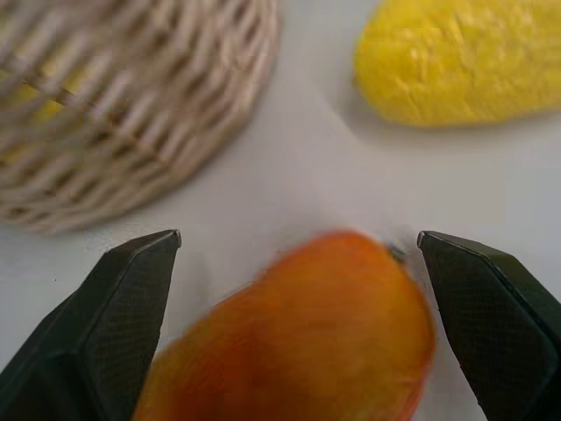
> Would the elongated orange-and-yellow toy mango at (299, 338) be more than 40 mm from the camera in this shot?
yes
> I want to know how far the spot at pixel (554, 300) is from the camera. (in millimeters)
62 mm
> camera to the spot at pixel (308, 307) distance pls
(in millimeters)
80 mm
> What's the range from the camera to the spot at pixel (476, 54) (millimeters)?
96 mm
